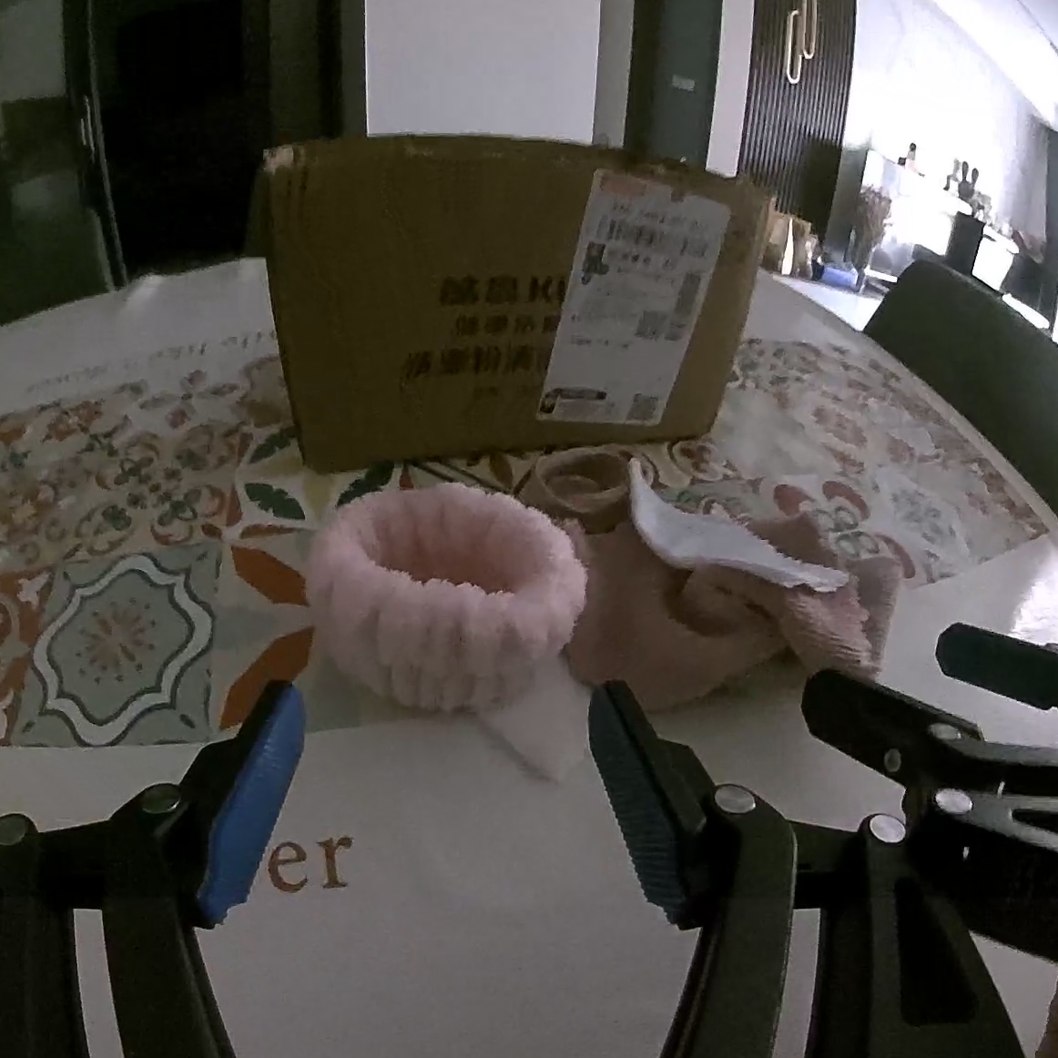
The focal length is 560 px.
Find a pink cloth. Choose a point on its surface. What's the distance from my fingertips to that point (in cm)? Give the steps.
Where the fingertips would meet: at (445, 694), depth ≈ 13.1 cm
Pink cloth: at (444, 592), depth ≈ 15.3 cm
Forward = object depth − fingertip depth = 15.3 − 13.1 = 2.2 cm
Right of the fingertips ≈ 0.0 cm
Down from the fingertips ≈ -2.3 cm
Straight-line distance = √(forward² + right² + down²) = √(2.2² + 0.0² + (-2.3)²) = 3.2 cm
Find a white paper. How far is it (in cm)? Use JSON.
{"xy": [652, 239], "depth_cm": 20.8}
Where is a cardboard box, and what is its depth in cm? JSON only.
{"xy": [464, 296], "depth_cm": 21.9}
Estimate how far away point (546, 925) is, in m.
0.134
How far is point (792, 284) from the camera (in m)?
1.908
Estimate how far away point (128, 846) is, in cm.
6.2
